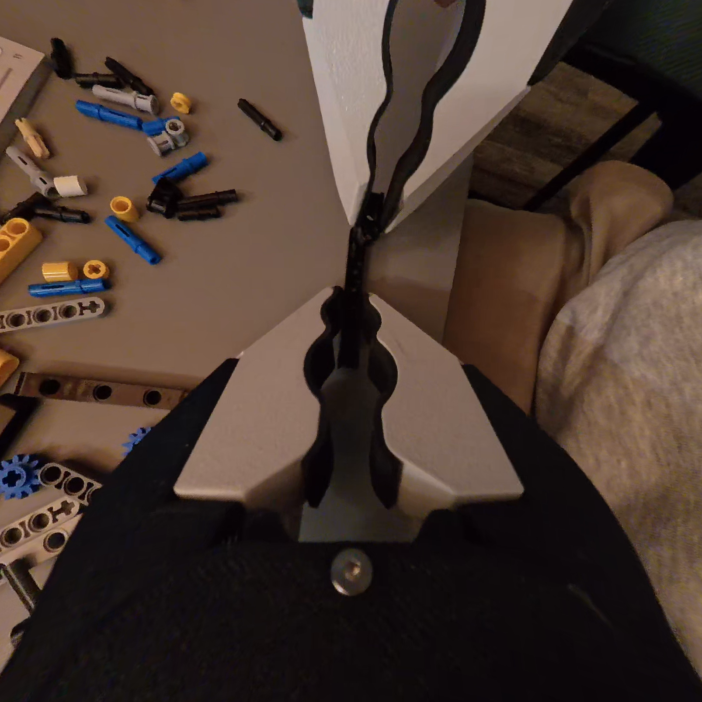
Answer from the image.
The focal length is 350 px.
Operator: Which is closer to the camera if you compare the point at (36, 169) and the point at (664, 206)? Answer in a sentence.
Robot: Between the point at (36, 169) and the point at (664, 206), the lens is nearest to the point at (36, 169).
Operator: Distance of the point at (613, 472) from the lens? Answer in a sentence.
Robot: The camera sees the point at (613, 472) at a depth of 13.2 cm.
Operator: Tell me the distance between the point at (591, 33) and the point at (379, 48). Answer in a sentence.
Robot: The point at (591, 33) and the point at (379, 48) are 21.2 cm apart.
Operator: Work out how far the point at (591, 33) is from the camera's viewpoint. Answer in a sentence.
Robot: The depth of the point at (591, 33) is 19.9 cm.
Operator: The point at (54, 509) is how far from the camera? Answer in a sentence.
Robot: The point at (54, 509) has a depth from the camera of 12.0 cm.
